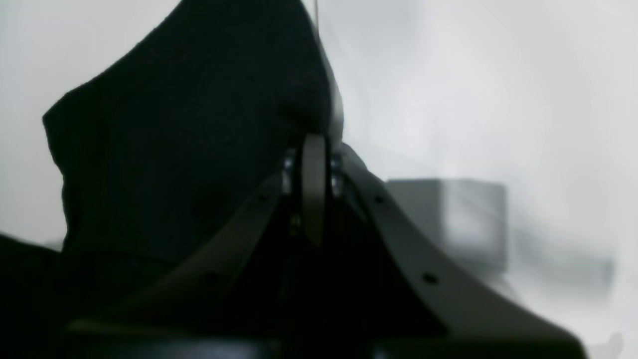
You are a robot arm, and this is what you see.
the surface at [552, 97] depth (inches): 3.7
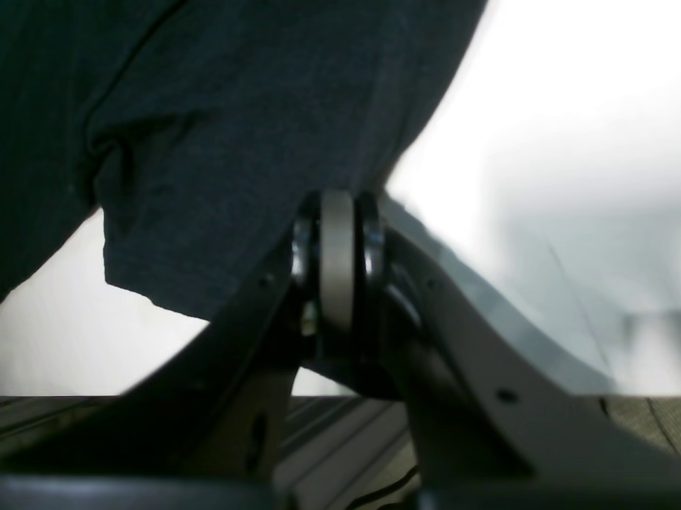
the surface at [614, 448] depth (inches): 1.9
